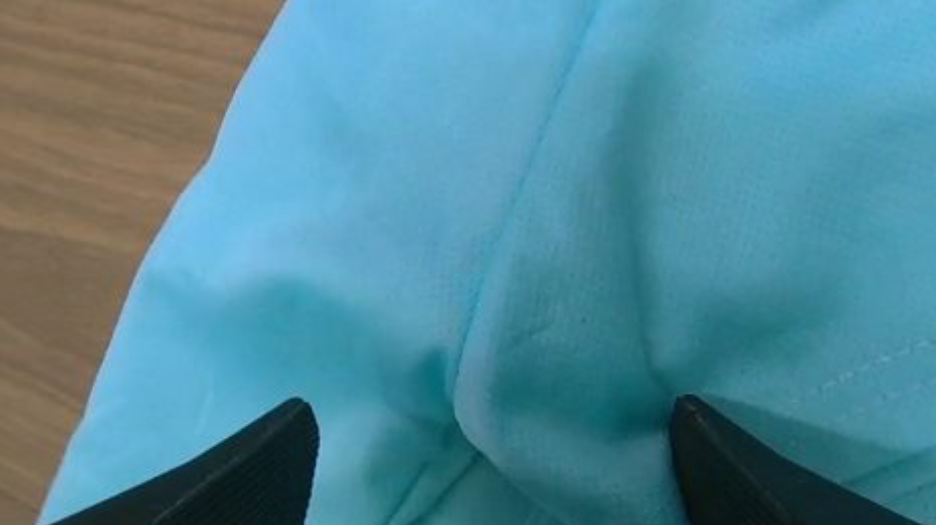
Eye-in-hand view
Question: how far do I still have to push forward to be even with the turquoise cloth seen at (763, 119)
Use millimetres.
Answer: ~38 mm

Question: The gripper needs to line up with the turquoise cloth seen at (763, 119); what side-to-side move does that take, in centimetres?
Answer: right: 5.1 cm

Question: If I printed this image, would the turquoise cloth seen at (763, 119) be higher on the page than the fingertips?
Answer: yes

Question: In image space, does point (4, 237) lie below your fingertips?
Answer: no

